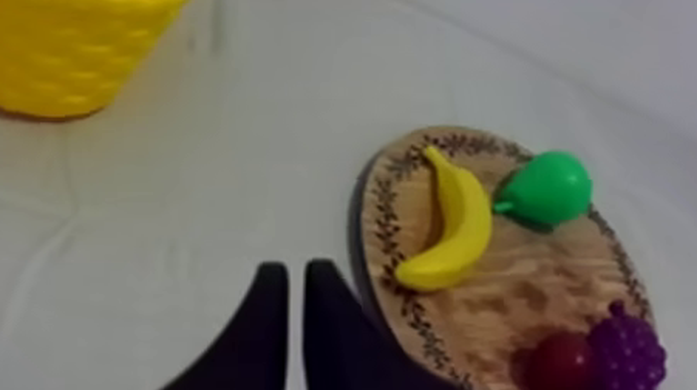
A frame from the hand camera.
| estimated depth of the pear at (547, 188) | 20 in |
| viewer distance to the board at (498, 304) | 18 in |
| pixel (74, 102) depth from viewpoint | 15 in |
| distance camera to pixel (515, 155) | 23 in |
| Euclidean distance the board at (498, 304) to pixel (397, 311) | 4 in |
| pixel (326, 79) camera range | 22 in |
